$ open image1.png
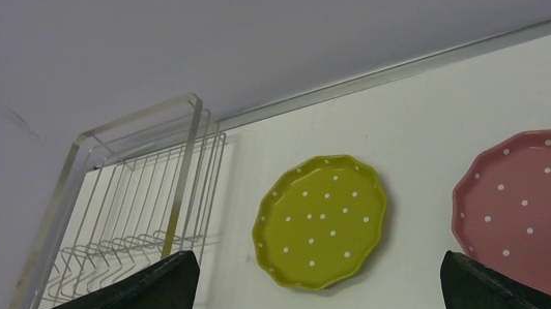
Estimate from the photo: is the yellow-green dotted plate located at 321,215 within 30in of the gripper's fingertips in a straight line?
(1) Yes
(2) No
1
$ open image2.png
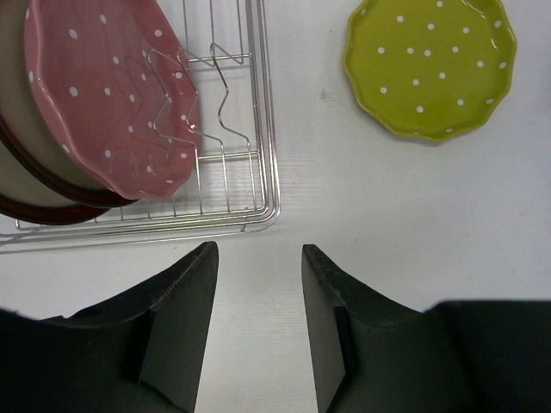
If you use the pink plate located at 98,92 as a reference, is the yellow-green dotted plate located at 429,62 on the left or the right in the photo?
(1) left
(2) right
2
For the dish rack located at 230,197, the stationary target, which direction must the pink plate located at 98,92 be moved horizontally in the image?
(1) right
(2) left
1
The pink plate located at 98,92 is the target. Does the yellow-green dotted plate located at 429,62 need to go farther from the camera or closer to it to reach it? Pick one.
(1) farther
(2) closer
2
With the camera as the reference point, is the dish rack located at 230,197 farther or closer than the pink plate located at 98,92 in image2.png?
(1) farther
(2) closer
1
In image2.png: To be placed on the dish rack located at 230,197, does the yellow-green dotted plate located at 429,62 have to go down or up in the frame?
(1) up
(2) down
2
